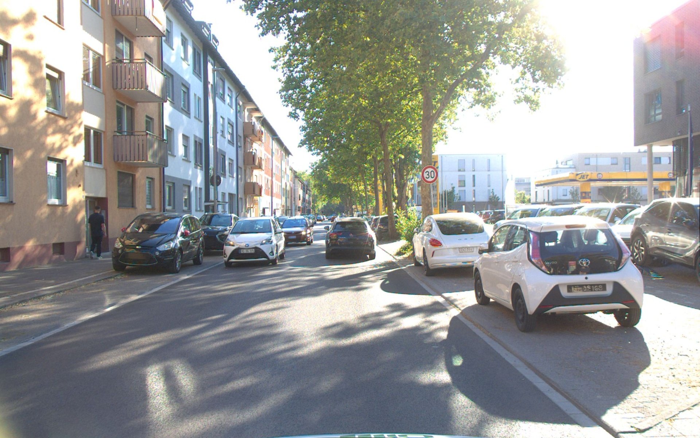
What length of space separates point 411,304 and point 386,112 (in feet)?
74.8

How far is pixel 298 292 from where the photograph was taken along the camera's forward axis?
40.6 ft

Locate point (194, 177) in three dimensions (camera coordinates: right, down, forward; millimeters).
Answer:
(-10051, -2262, 36684)

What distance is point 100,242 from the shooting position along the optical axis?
20813 mm

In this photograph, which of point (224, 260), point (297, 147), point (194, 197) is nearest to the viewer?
point (224, 260)

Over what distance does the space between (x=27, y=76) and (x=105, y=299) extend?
8719 mm

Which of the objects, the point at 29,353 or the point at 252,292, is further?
the point at 252,292

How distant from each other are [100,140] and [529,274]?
2001 cm

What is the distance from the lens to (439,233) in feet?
48.3

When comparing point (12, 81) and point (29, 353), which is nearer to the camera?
point (29, 353)

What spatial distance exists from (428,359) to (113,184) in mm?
20142

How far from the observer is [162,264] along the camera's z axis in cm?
1645

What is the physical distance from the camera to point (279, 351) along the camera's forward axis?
713 centimetres

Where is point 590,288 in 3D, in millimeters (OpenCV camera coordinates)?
(3075, 910, 7711)

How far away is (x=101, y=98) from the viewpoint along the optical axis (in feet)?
74.5

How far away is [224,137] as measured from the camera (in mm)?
46910

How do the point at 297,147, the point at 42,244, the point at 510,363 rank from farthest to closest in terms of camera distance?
the point at 297,147 > the point at 42,244 > the point at 510,363

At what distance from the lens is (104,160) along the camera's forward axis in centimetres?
2314

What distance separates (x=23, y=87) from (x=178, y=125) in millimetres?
16303

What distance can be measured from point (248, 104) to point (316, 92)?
29422 mm

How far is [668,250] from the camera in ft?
41.4

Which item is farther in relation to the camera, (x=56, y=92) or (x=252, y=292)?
(x=56, y=92)

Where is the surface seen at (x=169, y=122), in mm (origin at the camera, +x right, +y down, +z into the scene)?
(-9974, -4765, 31549)
